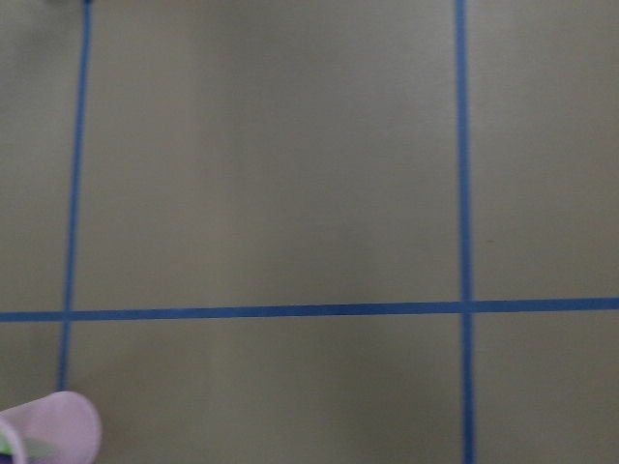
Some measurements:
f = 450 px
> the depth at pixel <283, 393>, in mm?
416 mm
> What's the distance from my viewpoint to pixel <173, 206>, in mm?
460 mm
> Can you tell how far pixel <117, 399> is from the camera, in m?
0.446 m
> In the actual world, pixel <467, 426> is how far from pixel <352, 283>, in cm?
15.6 cm
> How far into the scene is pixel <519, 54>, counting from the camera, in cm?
41.0 cm
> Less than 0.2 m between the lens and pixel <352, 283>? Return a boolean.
false
